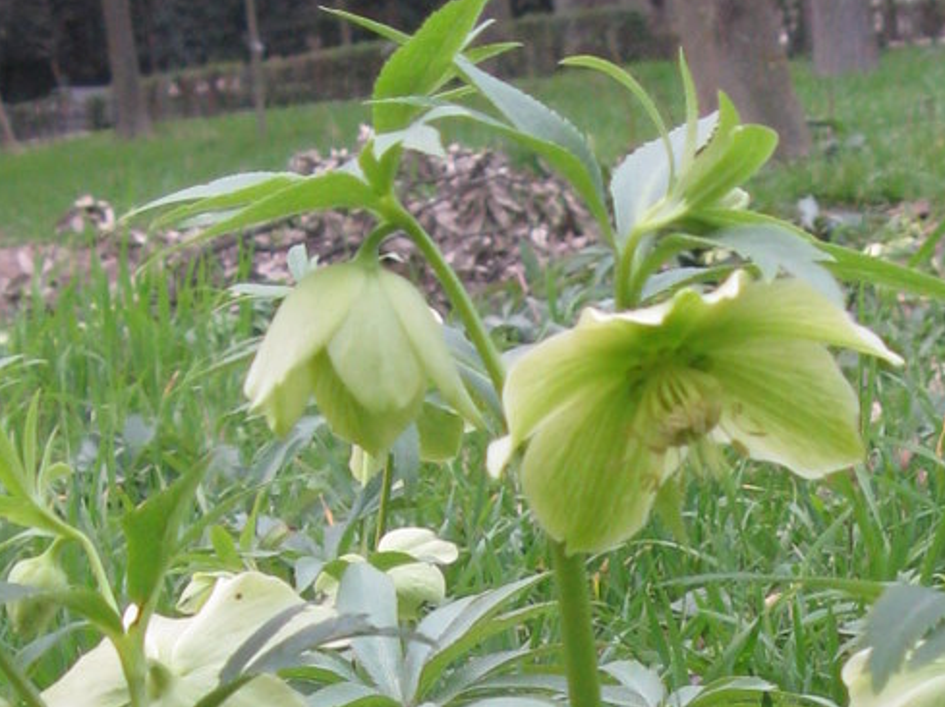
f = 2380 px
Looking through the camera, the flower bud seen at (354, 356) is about 36.7 cm away.
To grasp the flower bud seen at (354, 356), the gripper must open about 3.0 cm.
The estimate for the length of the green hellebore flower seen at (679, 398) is 6.1 cm.
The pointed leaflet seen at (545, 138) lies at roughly 35.4 cm from the camera.
